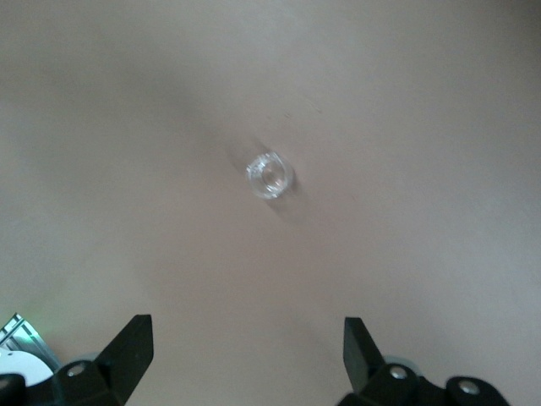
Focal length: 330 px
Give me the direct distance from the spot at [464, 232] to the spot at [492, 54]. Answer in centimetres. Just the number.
19.9
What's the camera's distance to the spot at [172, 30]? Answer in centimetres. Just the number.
42.6
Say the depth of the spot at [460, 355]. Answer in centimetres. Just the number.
40.5
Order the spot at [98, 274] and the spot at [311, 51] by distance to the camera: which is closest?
spot at [311, 51]
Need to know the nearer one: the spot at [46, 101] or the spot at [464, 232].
spot at [464, 232]
